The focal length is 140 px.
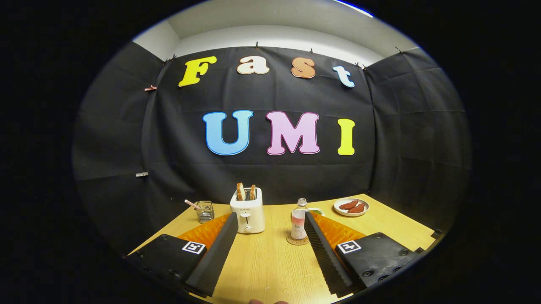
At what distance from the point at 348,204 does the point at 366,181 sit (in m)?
0.539

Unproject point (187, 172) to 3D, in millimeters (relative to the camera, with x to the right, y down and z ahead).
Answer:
(-545, 105, 749)

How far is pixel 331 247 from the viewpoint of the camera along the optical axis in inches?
2.81

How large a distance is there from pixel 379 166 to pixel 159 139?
1.761 metres

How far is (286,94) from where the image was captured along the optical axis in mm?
837

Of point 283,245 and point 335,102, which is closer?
point 283,245

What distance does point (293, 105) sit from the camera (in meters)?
0.849

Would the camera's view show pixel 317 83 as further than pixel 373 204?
Yes

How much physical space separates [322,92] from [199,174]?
107.2 centimetres

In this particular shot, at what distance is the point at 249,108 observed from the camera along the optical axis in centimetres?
80.0

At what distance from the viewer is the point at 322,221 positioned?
0.116 meters

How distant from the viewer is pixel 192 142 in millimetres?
746

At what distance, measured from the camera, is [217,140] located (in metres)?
0.777

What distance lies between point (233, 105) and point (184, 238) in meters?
0.853

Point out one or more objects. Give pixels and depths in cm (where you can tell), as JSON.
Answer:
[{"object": "round cork coaster", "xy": [297, 241], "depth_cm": 41.6}, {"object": "wooden table", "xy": [270, 261]}, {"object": "white plate", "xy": [351, 207], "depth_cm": 61.4}, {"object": "white toaster", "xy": [247, 211], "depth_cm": 45.4}, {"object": "glass cup", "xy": [205, 211]}, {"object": "small clear bottle", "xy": [299, 223]}]

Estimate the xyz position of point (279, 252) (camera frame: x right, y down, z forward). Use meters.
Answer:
(0.018, 0.369, 0.362)

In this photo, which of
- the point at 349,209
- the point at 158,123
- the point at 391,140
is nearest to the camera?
the point at 349,209

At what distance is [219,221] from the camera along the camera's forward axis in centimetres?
12.1
